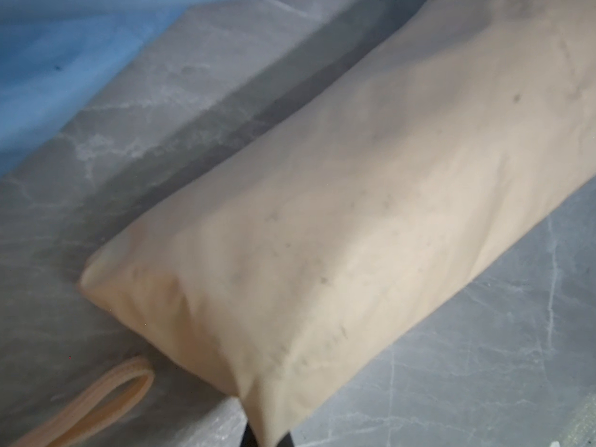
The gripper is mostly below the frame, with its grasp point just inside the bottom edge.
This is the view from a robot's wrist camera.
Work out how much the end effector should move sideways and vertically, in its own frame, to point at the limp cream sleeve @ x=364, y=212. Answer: 2.4 cm to the right, 5.9 cm up
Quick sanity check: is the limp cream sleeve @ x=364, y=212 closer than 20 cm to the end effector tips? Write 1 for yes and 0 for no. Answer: 1
